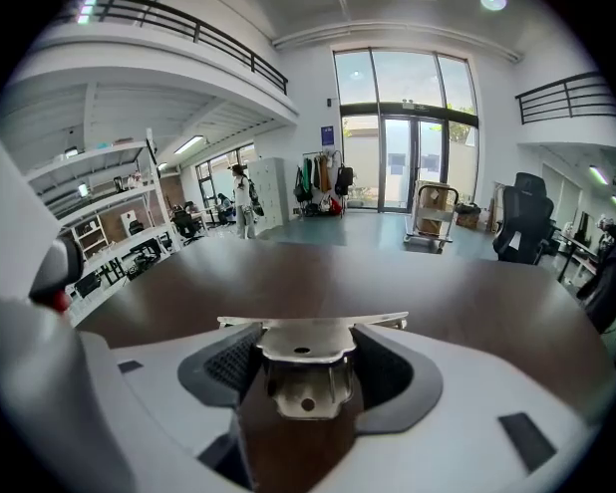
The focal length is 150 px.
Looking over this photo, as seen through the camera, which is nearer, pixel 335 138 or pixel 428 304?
pixel 428 304

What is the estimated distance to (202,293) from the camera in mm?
274

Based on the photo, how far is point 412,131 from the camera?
8.981ft

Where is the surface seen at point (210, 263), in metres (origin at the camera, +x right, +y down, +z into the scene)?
(-0.268, 0.045, 0.373)

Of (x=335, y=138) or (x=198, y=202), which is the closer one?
(x=335, y=138)

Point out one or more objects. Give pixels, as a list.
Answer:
- clip (304, 369)

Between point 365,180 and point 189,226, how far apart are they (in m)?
4.806

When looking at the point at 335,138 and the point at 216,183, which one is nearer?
the point at 335,138

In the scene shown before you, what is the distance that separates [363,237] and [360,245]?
314 millimetres

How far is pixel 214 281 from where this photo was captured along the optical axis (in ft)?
1.005

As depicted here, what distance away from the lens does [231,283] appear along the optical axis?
0.981 feet

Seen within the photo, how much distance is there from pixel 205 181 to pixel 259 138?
3.221m

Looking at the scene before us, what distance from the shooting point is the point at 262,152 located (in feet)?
12.753

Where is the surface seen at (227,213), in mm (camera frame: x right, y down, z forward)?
(-2927, -1218, 5102)

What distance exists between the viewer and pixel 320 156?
3.206 meters

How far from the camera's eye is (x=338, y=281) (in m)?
0.279

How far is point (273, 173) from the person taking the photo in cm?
364.1

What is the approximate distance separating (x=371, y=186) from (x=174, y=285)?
425.4cm
